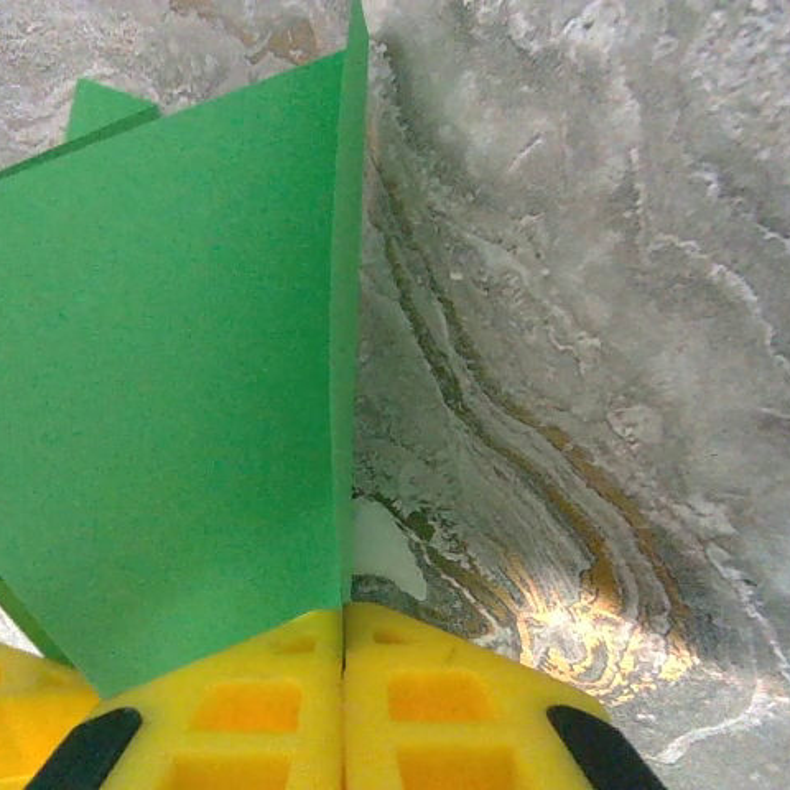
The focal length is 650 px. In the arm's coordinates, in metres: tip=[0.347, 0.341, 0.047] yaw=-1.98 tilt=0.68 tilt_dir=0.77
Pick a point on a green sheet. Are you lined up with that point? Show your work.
Green sheet: pixel (96, 338)
Spot straight below the gripper: (436, 568)
Error right in the picture ≈ -0.031 m
Error up in the picture ≈ 0.044 m
Picture right, in the arm's axes = (cos(yaw), sin(yaw)) = (cos(-1.98), sin(-1.98)) = (-0.398, -0.917)
Picture up, in the arm's axes = (-sin(yaw), cos(yaw)) = (0.917, -0.398)
Move = error right * picture right + error up * picture up = -0.031 * (-0.398, -0.917) + 0.044 * (0.917, -0.398) = (0.053, 0.011) m
New position = tip + move = (0.347, 0.341) + (0.053, 0.011) = (0.400, 0.352) m
Length of the move = sqrt(0.053^2 + 0.011^2) = 0.054 m
Lined up (within 0.02 m)? 0.054 >= 0.02, so no
